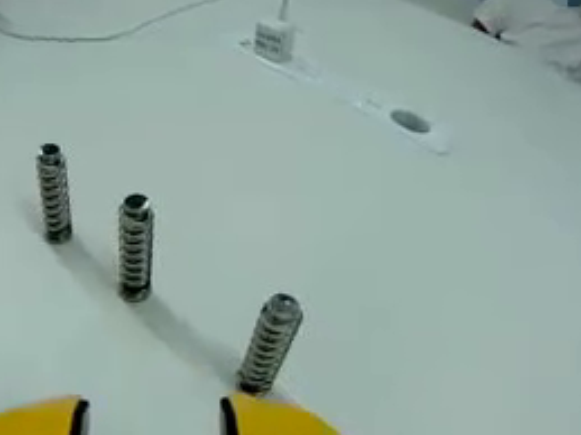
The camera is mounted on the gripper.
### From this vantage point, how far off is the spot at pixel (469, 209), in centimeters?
35.3

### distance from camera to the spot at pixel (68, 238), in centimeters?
24.0

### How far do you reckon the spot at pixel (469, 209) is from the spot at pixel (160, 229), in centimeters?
23.4

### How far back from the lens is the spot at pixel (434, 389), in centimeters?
22.2

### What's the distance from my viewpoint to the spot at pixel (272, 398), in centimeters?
20.2

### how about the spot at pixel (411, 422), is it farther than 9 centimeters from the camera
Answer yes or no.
Yes

